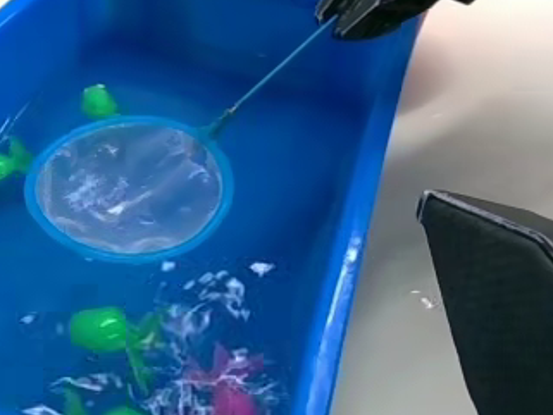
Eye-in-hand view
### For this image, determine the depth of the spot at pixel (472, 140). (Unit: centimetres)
42.1 centimetres.

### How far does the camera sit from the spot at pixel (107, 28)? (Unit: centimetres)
39.5 centimetres.

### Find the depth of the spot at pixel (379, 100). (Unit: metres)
0.289 metres.

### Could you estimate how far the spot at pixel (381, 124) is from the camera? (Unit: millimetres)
279 millimetres.

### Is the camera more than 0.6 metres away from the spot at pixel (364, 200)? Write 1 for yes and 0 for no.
0

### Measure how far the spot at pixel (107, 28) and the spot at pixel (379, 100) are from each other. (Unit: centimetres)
19.0 centimetres.

